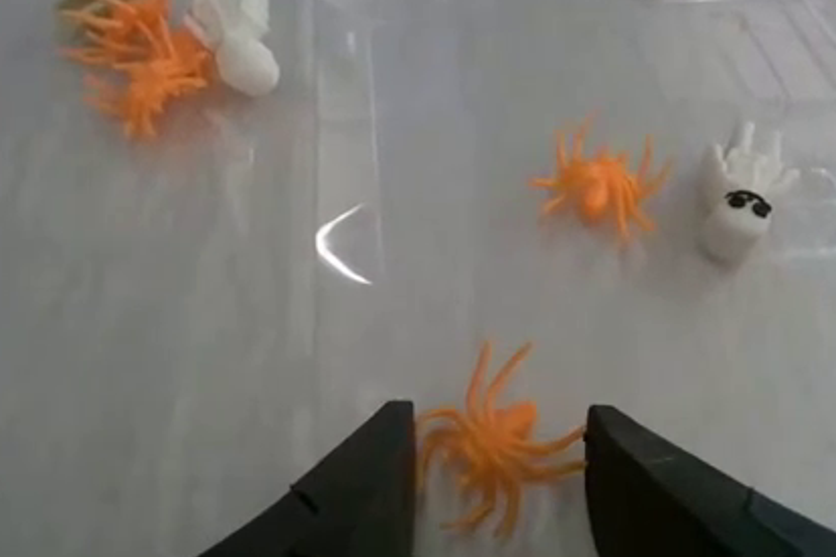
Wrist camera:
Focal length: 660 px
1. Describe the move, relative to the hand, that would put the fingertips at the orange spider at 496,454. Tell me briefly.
Estimate: 0.1 inches to the left, 0.1 inches down and 0.0 inches forward.
